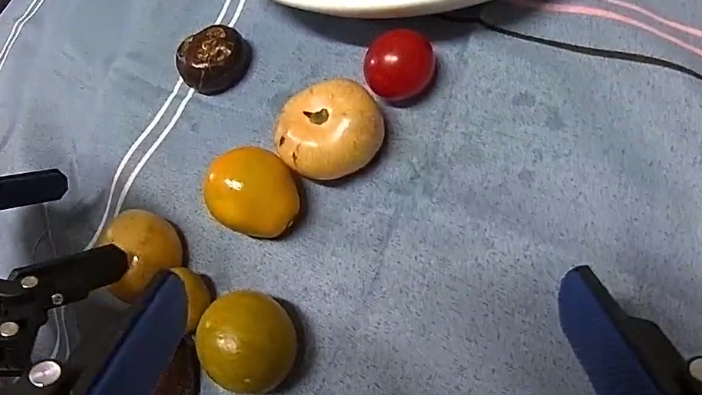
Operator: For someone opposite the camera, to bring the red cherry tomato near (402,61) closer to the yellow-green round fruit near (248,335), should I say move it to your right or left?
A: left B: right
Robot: B: right
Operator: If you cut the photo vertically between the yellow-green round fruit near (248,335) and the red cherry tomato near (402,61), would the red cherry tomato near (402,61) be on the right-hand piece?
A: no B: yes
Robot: B: yes
